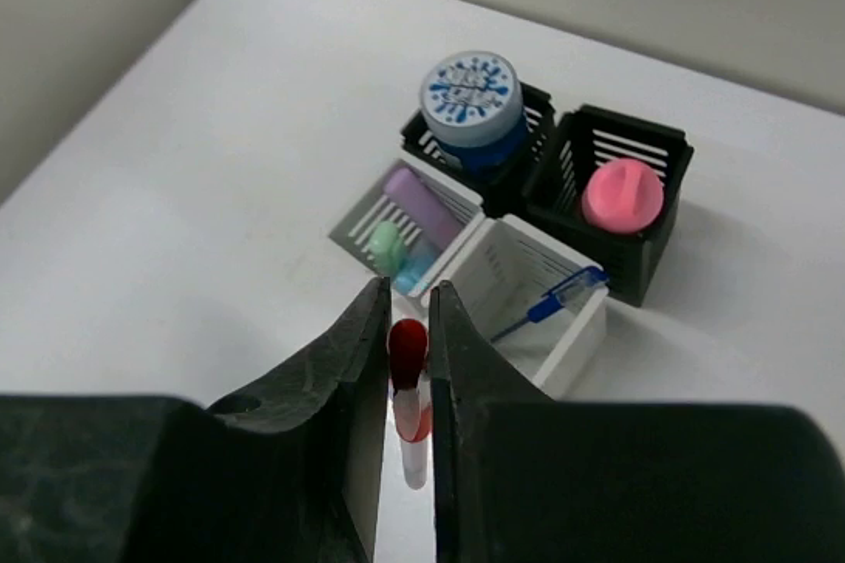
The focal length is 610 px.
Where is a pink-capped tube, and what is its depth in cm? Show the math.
Position in the image: (622, 194)
Edges: (582, 196), (663, 196)
Size in pixels = 663 - 582 = 81 px
Real size ≈ 4.4 cm
Distance from the camera = focal length · real size / size in pixels = 610 · 4.4 / 81 = 33.1 cm
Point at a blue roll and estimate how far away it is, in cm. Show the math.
Position in the image: (471, 101)
Edges: (449, 56), (503, 162)
Size in pixels = √((503 - 449)² + (162 - 56)²) = 119 px
Real size ≈ 7.8 cm
Distance from the camera = focal length · real size / size in pixels = 610 · 7.8 / 119 = 40.0 cm
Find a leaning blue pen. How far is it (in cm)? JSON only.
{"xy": [553, 299], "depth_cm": 36.1}
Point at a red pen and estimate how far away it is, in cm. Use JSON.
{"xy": [410, 426], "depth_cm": 13.4}
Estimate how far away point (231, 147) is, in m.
0.61
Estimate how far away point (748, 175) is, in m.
0.46
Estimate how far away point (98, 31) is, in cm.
72.5
